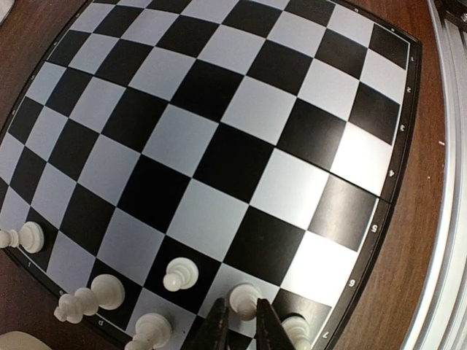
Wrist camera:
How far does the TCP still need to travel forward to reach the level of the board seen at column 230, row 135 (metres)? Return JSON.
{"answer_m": 0.061}
